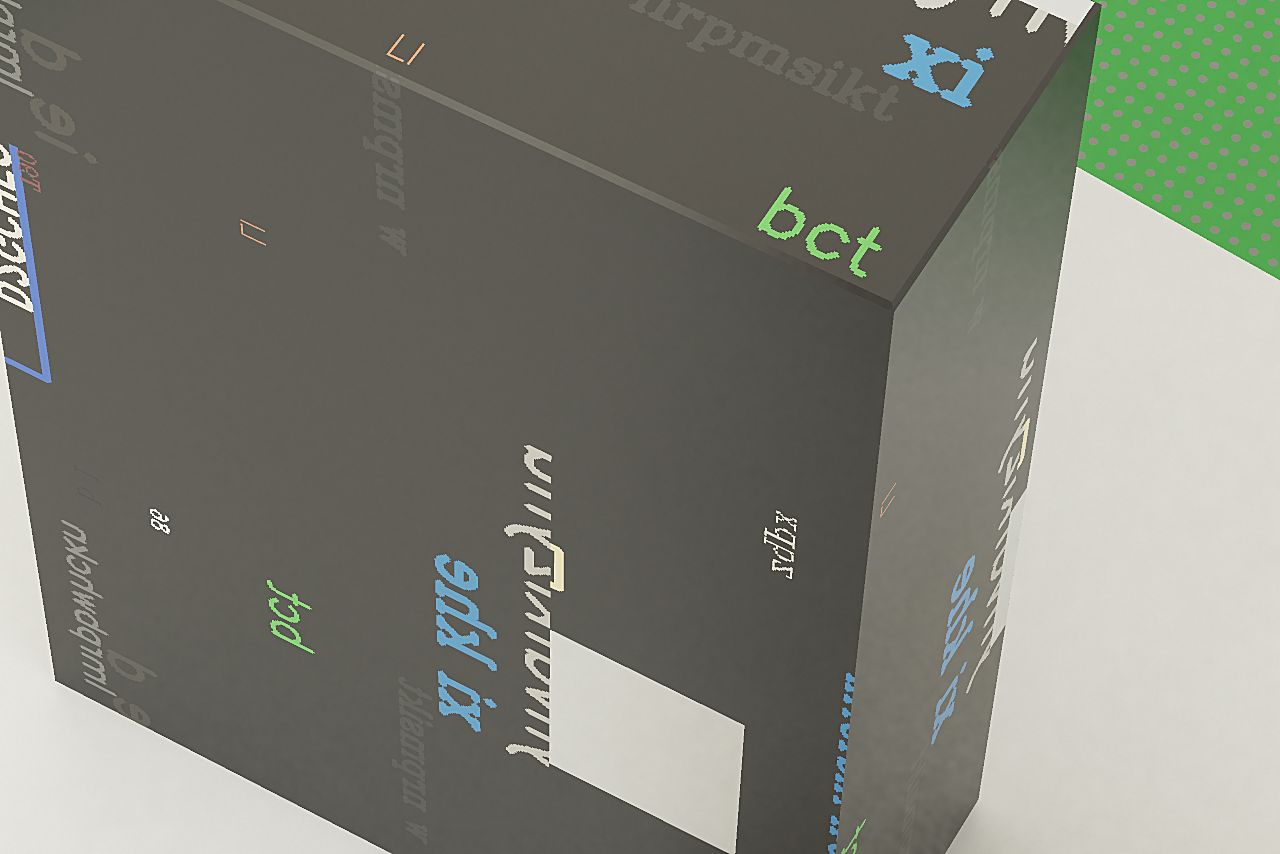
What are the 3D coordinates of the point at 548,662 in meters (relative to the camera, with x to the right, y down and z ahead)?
(-0.014, 0.036, 0.711)

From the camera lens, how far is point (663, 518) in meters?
0.662

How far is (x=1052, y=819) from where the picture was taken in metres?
0.796

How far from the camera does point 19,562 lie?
0.823 metres

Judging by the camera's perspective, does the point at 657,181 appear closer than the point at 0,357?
Yes

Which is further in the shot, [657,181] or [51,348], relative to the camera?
[51,348]

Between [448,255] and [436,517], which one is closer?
[448,255]

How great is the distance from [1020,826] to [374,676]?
123mm

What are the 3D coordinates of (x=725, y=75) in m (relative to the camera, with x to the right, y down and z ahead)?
(0.011, -0.047, 0.616)

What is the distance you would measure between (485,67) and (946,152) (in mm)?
63

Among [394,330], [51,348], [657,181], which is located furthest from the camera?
[51,348]

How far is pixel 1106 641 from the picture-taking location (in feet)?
2.683

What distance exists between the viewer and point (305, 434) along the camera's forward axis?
698 millimetres

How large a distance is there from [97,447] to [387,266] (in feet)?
0.336

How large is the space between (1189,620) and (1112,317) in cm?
6.8

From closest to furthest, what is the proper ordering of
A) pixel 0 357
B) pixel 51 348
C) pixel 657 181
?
pixel 657 181 → pixel 51 348 → pixel 0 357

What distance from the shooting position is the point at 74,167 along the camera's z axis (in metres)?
0.675

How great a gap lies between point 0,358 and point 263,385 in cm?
16.7

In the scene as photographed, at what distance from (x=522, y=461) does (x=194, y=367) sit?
6.0 cm

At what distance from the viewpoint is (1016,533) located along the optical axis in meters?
0.728

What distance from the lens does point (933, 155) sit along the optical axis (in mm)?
609

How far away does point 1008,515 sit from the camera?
71.6 cm

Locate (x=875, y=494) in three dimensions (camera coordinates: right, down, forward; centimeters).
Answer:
(3.2, 0.9, 62.9)
